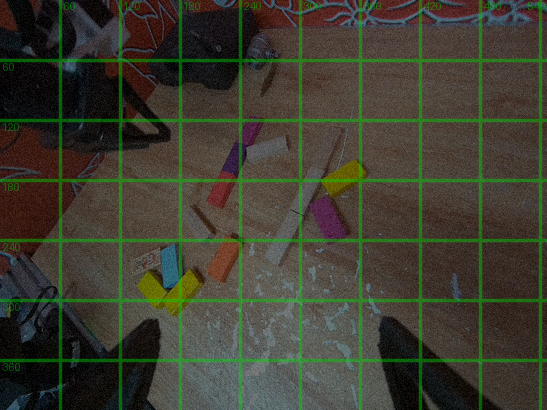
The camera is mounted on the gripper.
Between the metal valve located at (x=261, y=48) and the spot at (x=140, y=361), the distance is 55.2 cm.
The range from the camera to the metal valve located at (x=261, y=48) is 49.3 cm.
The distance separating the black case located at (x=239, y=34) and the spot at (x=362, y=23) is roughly 26.8 cm.
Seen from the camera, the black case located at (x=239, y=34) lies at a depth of 50.1 cm.
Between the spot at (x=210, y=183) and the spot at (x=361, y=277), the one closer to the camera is the spot at (x=361, y=277).
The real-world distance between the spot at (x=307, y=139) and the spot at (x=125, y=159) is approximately 43.5 cm.
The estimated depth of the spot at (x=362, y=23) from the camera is 49.2 cm.
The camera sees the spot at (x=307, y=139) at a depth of 40.6 cm.
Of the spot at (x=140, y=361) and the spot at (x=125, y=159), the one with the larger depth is the spot at (x=125, y=159).
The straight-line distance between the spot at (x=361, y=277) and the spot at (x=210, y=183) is 29.7 cm.
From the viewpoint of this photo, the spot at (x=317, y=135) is 40.2 cm away.
